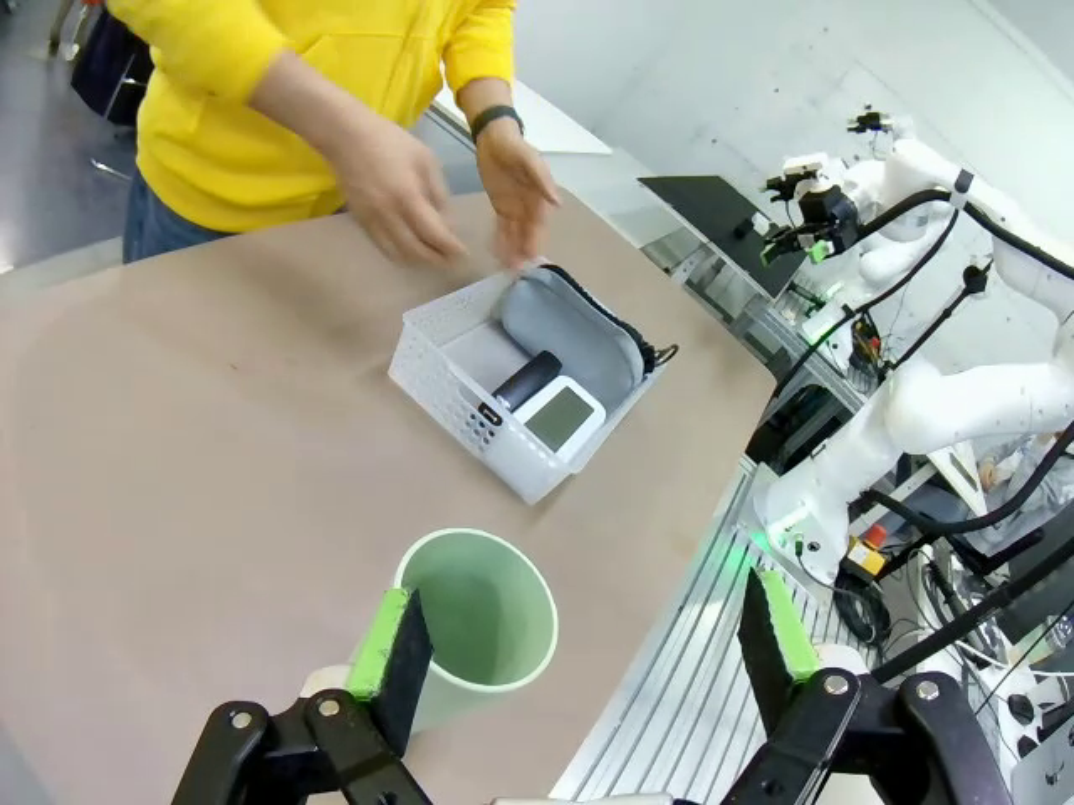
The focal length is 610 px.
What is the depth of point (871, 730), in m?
0.08
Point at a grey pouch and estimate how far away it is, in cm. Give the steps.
Pixel: (549, 314)
Endpoints: (515, 283), (644, 380)
Size in the image = √((644 − 515)² + (380 − 283)²) = 161 px
Physical size ≈ 18.9 cm
Distance from the camera = focal length × physical size ÷ size in the image = 610 × 18.9 ÷ 161 = 71.6 cm
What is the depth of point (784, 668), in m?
0.10
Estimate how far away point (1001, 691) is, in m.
0.89
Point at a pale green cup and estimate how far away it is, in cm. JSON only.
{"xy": [487, 599], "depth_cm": 34.3}
